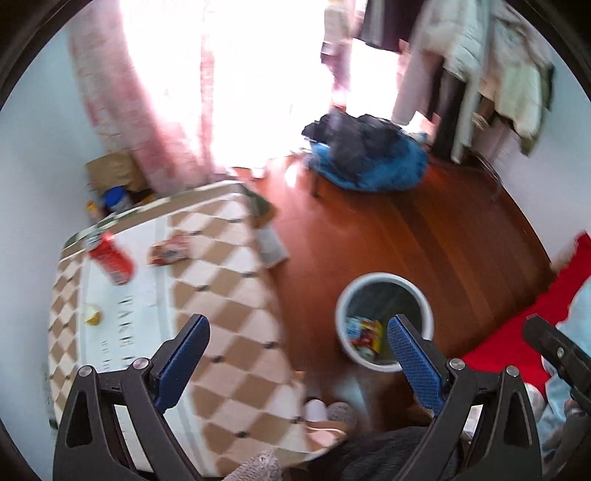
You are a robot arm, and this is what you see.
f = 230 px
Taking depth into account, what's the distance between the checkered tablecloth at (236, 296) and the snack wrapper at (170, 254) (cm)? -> 15.2 centimetres
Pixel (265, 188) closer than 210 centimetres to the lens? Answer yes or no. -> yes
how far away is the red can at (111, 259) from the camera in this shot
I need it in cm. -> 29.5 centimetres
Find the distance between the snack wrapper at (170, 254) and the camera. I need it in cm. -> 36.9 centimetres
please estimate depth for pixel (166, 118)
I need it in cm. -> 69.3 centimetres
